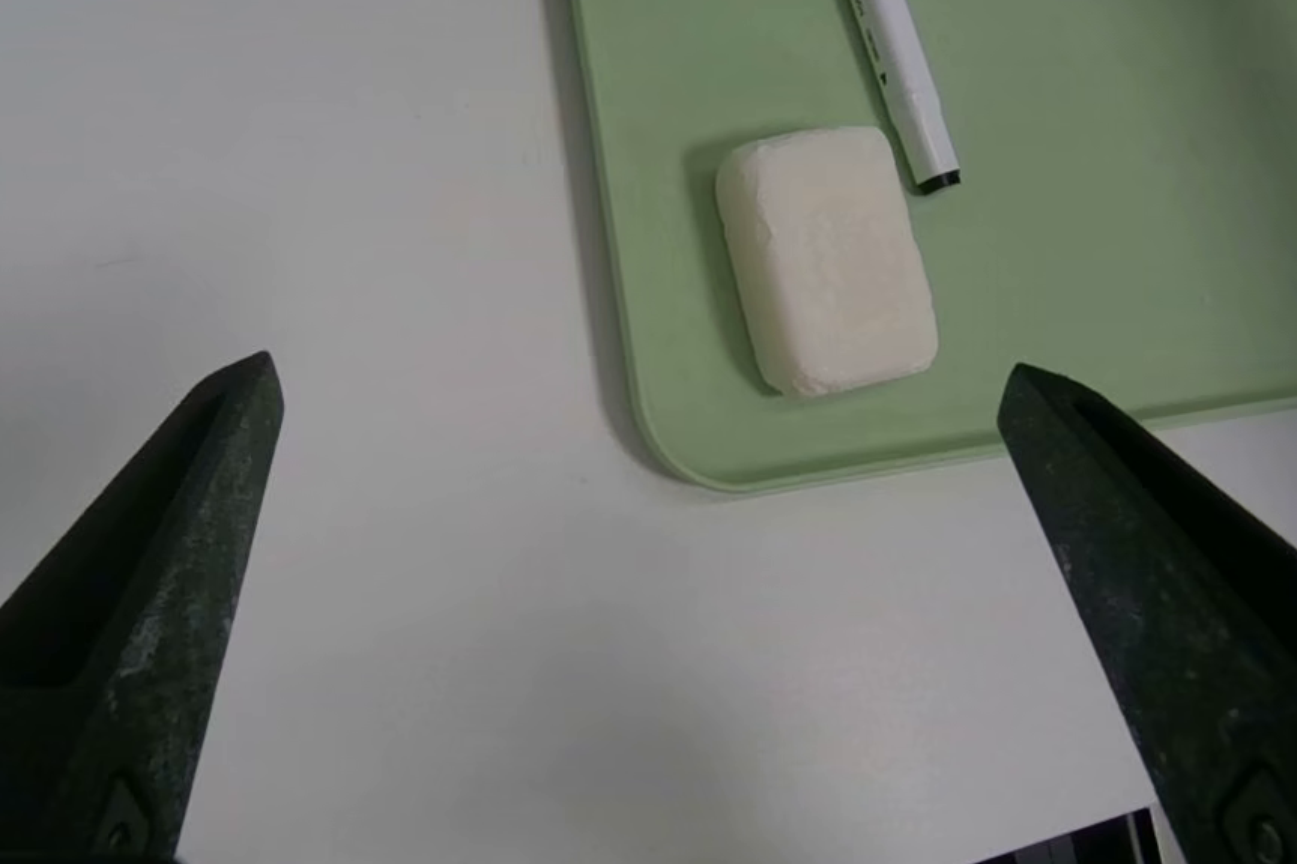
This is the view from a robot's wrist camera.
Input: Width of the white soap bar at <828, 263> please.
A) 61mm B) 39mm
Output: A) 61mm
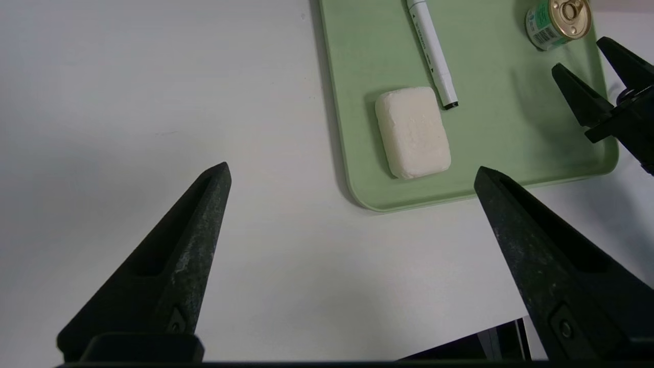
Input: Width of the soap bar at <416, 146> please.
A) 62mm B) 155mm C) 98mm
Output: A) 62mm
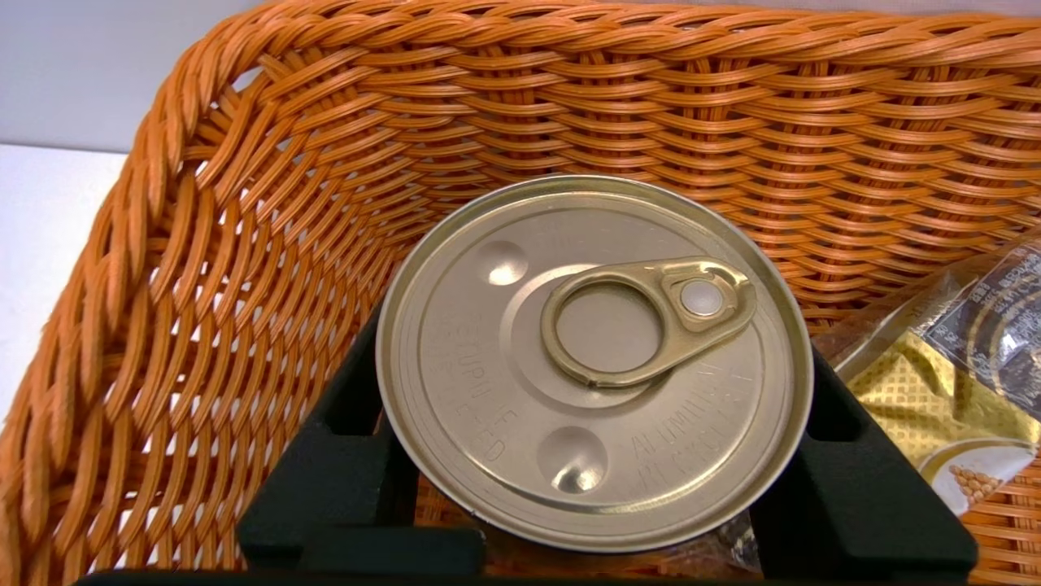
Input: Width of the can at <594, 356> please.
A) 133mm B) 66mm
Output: B) 66mm
